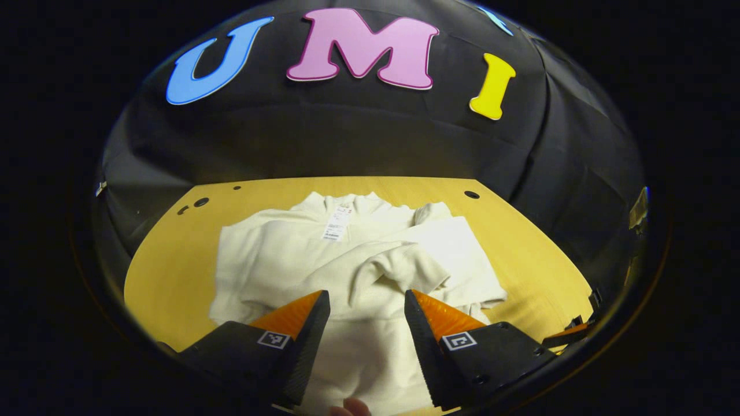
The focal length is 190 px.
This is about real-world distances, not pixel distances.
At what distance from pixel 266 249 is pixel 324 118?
0.369 m

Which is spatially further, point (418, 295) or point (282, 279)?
point (282, 279)

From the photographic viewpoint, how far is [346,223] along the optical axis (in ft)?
1.207

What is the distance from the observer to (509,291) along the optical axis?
0.720 ft

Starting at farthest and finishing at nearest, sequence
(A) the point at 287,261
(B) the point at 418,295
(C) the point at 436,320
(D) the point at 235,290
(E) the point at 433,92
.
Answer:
1. (E) the point at 433,92
2. (A) the point at 287,261
3. (D) the point at 235,290
4. (B) the point at 418,295
5. (C) the point at 436,320

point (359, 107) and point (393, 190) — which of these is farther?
point (393, 190)

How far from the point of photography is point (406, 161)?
1.826 feet

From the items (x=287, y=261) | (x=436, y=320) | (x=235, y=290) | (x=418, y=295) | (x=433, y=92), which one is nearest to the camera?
(x=436, y=320)

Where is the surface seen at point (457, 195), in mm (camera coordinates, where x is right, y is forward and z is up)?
(269, 516, 58)

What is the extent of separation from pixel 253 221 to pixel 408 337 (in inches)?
14.39

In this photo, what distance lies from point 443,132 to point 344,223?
0.424 meters

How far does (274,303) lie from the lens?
19.7 cm

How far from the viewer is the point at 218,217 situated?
34.3 cm

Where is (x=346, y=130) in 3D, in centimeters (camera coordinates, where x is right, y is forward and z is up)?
(-6.1, 44.3, 24.6)

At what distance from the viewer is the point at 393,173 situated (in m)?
0.584

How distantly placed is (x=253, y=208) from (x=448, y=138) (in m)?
0.597

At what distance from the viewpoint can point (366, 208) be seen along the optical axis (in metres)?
0.407

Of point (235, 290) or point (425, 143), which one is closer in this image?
point (235, 290)

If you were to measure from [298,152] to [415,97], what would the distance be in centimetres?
36.7

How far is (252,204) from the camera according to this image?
40.2 centimetres

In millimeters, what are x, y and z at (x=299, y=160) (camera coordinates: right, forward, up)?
(-200, 491, 169)

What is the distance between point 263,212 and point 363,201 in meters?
0.226

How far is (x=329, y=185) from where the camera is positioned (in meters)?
0.508
